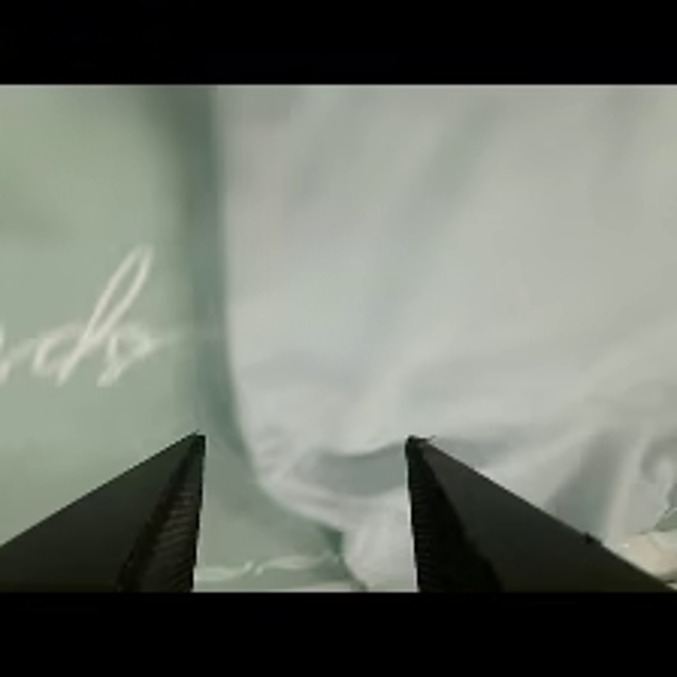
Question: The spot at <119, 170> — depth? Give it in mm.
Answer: It's 181 mm away.

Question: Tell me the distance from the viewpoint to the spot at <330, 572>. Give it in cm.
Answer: Around 32.4 cm.

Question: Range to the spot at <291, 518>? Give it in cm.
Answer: About 28.9 cm from the camera.

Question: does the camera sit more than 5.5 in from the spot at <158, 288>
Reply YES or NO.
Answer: YES

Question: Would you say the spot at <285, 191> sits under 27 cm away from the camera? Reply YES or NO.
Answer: YES

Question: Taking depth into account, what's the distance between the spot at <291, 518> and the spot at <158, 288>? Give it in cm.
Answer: I'd say 12.4 cm.

